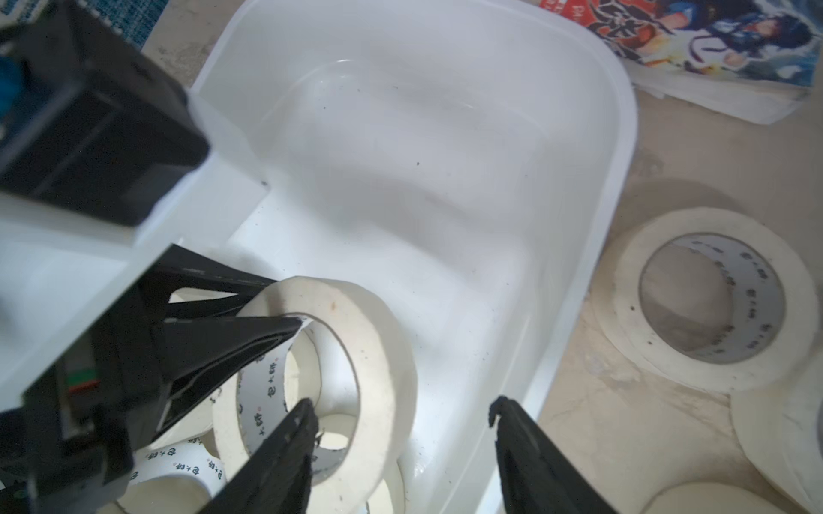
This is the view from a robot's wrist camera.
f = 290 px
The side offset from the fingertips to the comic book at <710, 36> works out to 10 inches right.
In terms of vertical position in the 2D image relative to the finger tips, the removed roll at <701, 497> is further down.
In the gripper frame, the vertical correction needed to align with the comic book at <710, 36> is 5 inches up.
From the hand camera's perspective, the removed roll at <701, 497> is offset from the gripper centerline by 6 inches down.
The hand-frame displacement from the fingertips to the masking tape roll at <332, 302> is 1 inch left, 0 inches up and 2 inches forward.
